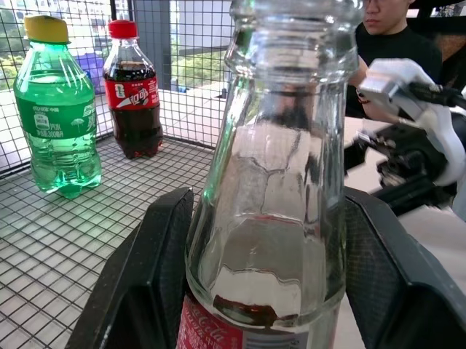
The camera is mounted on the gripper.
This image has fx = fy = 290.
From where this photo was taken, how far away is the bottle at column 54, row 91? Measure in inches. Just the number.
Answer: 9.4
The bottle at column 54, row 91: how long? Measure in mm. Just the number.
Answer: 160
